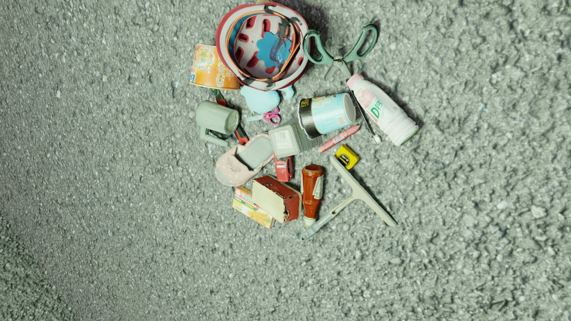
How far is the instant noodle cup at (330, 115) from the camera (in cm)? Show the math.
Edges: (298, 120), (355, 110)
Real size across the line of sight ≈ 14.5 cm
Size in pixels = √((355 − 298)² + (120 − 110)²) = 58 px
Focal length ≈ 410 px
Distance from the camera = focal length × real size / size in pixels = 410 × 14.5 / 58 = 102.5 cm
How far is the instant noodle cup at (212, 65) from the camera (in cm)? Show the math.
Edges: (188, 81), (239, 81)
Real size across the line of sight ≈ 14.1 cm
Size in pixels = 239 − 188 = 51 px
Distance from the camera = focal length × real size / size in pixels = 410 × 14.1 / 51 = 113.4 cm
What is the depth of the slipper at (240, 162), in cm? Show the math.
Edges: (217, 179), (270, 140)
Real size across the line of sight ≈ 20.3 cm
Size in pixels = √((270 − 217)² + (179 − 140)²) = 66 px
Distance from the camera = focal length × real size / size in pixels = 410 × 20.3 / 66 = 126.1 cm
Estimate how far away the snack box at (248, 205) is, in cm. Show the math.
Edges: (233, 195), (275, 220)
Real size across the line of sight ≈ 15.4 cm
Size in pixels = √((275 − 233)² + (220 − 195)²) = 49 px
Distance from the camera = focal length × real size / size in pixels = 410 × 15.4 / 49 = 128.9 cm
